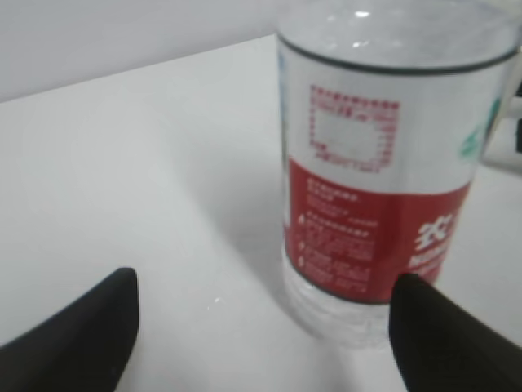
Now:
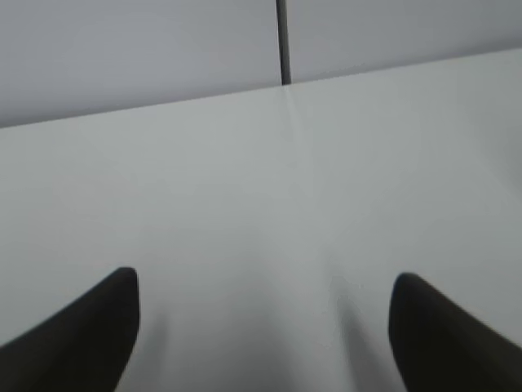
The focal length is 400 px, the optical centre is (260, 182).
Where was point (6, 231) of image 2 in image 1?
out of view
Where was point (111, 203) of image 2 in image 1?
out of view
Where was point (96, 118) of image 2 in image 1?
out of view
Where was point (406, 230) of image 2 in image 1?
[77, 207]
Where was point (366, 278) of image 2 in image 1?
[17, 264]
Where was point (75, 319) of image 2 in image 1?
on the gripper
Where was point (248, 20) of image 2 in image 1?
out of view
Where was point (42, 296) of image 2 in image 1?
out of view
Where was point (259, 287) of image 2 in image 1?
out of view
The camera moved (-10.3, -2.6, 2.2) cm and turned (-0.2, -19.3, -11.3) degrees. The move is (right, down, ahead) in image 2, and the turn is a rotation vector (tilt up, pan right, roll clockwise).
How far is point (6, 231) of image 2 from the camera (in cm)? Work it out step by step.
Match in image 1: out of view, so can't triangulate
Estimated depth ≈ 24.0 cm
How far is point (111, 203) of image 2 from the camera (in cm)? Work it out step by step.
Match in image 1: out of view, so can't triangulate
Estimated depth ≈ 25.5 cm
